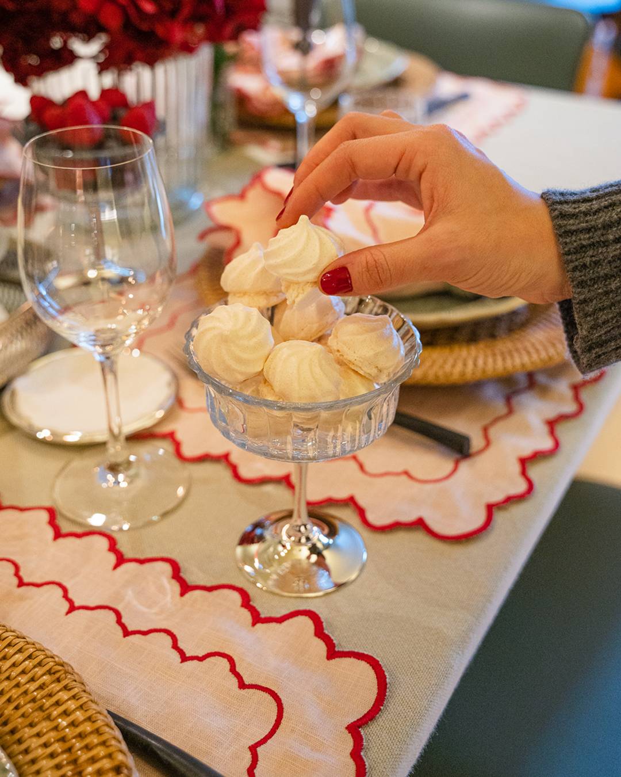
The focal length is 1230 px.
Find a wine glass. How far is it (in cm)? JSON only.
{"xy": [102, 297], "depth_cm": 64.1}
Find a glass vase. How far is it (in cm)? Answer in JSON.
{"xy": [171, 110], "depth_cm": 85.3}
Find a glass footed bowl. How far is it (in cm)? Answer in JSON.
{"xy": [303, 441], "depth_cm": 55.7}
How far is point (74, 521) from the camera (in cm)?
63.0
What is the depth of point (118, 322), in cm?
62.8
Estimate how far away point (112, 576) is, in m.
0.601
